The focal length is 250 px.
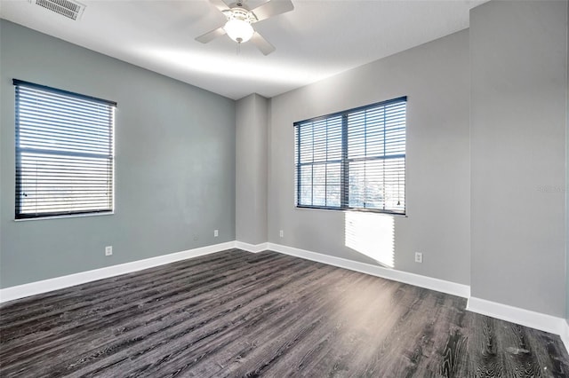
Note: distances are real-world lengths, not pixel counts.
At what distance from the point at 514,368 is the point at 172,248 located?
13.6 feet

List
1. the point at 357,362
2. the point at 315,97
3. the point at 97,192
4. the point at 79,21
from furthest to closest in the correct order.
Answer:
1. the point at 315,97
2. the point at 97,192
3. the point at 79,21
4. the point at 357,362

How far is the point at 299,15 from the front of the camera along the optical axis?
256cm

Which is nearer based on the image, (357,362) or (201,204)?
(357,362)

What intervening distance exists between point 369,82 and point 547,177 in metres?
2.26

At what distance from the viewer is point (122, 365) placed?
1.69 m

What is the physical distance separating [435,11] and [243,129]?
344 centimetres

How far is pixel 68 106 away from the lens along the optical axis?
3068 mm

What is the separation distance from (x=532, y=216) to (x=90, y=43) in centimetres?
503

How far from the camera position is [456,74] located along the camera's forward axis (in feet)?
9.30

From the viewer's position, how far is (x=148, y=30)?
9.23 feet

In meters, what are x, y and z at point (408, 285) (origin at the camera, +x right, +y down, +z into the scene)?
(1.54, 1.20, 3.12)

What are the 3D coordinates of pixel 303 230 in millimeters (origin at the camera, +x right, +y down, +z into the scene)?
(336, 727, 4402)

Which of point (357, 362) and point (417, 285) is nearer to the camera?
point (357, 362)

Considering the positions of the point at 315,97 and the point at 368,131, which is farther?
the point at 315,97

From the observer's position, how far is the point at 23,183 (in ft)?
9.03

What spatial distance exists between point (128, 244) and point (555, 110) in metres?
4.94

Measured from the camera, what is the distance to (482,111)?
2.42 meters

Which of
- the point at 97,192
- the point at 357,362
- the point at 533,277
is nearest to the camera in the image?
the point at 357,362

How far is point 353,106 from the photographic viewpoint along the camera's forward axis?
373 centimetres

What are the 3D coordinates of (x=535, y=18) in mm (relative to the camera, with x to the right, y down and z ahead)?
(2185, -1489, 2178)

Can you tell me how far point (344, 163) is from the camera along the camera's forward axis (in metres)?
3.88

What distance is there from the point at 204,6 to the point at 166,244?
10.8 feet
